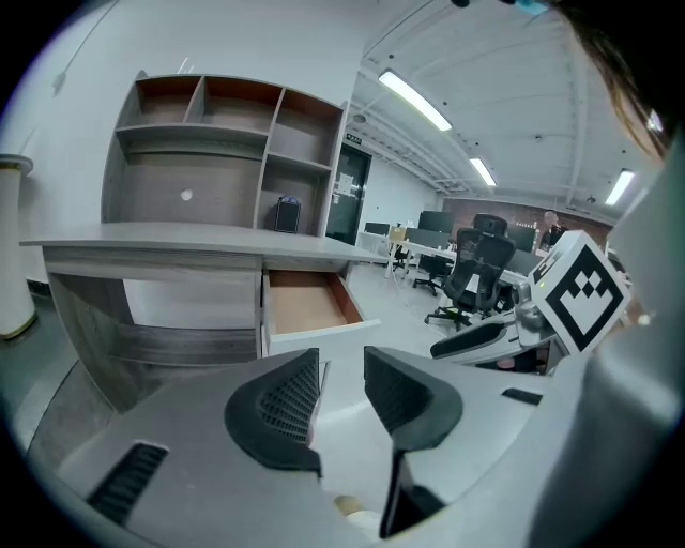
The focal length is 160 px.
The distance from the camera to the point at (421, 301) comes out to 223 cm.
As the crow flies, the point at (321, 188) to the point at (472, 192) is 561 cm.
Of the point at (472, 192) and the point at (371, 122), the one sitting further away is the point at (472, 192).
